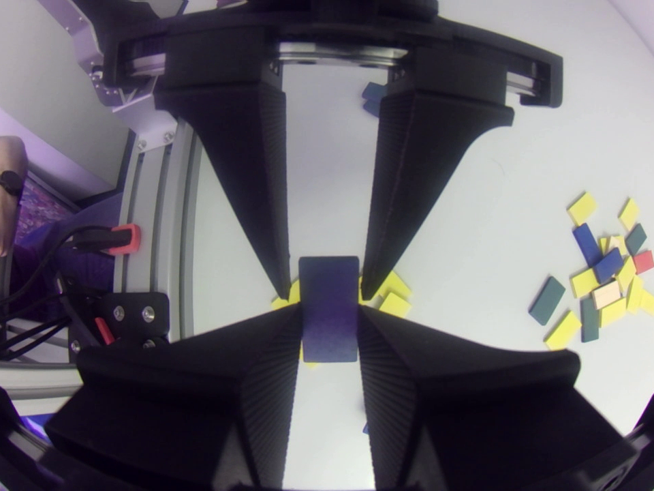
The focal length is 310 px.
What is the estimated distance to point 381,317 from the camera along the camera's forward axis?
0.103m

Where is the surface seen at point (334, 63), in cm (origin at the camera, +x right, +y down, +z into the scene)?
(0.2, -5.8, 8.7)

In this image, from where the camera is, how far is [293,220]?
0.287 m

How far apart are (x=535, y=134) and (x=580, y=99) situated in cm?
12.2

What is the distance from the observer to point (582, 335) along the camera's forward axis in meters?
0.214

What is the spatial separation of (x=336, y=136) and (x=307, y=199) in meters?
0.073

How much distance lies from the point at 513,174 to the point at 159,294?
0.351 metres

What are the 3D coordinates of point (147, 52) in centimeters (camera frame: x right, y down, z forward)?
(-6.1, -6.3, 7.7)

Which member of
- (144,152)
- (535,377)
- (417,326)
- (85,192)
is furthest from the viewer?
(85,192)

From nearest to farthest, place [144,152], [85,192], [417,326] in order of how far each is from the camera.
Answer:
1. [417,326]
2. [144,152]
3. [85,192]

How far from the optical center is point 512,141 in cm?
27.3

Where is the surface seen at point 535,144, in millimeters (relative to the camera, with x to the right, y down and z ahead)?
(225, -106, 268)

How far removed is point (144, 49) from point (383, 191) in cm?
9.5

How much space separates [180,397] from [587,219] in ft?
1.175

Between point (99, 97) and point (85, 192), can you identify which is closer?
point (99, 97)

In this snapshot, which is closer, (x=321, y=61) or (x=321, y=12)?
(x=321, y=12)

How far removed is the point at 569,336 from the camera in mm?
215

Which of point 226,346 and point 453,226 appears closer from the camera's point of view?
point 226,346

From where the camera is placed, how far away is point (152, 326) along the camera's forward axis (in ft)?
0.769

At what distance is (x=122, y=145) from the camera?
1.207 metres

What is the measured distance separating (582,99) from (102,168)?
157.2cm

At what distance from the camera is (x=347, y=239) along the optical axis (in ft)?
0.903

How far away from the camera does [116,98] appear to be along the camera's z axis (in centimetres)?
22.9
